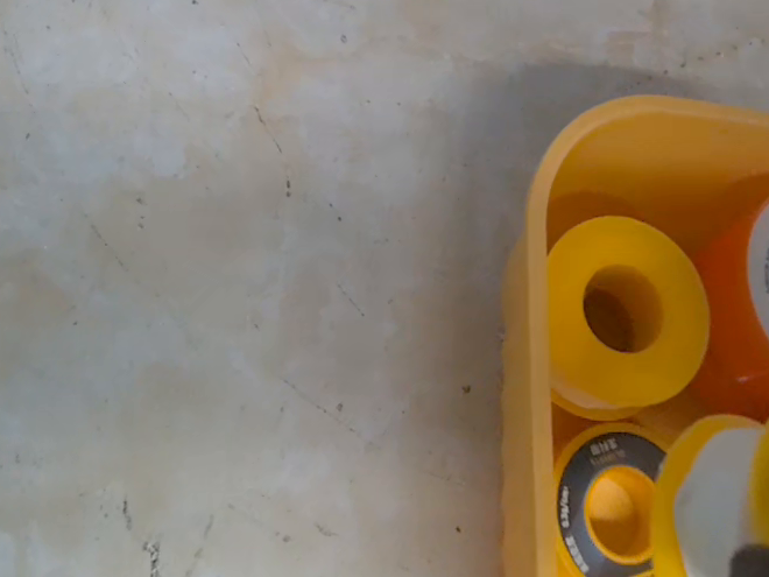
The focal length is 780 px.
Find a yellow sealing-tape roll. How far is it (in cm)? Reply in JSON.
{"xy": [629, 312], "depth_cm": 26.3}
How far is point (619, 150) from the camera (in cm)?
26.0
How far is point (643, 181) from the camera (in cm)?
27.8
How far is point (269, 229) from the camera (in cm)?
27.7
